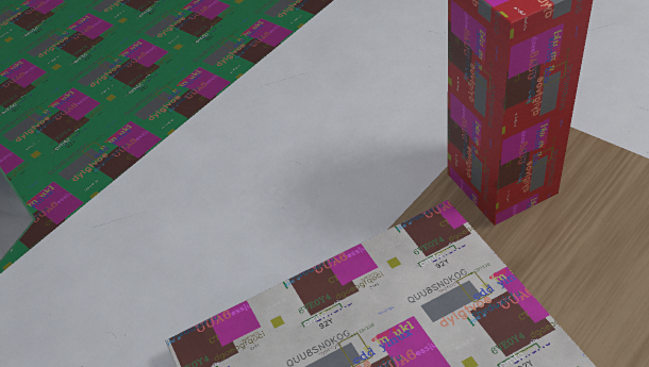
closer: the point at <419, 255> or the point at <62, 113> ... The point at <419, 255>.
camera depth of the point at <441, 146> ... 689 mm.
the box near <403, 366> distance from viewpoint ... 516 mm.
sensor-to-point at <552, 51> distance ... 505 mm.
